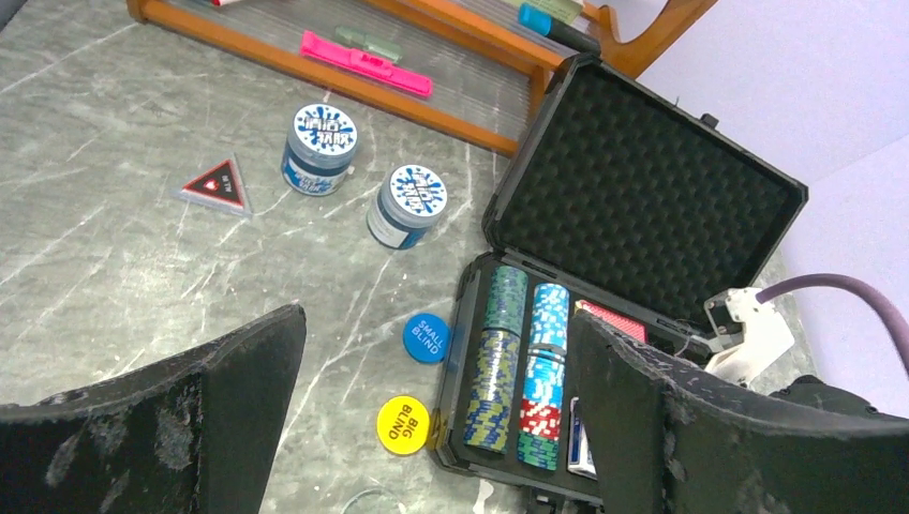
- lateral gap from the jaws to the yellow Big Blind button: left: 0.04 meters
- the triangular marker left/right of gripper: left
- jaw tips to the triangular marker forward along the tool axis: 0.24 meters
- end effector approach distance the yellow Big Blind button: 0.07 meters
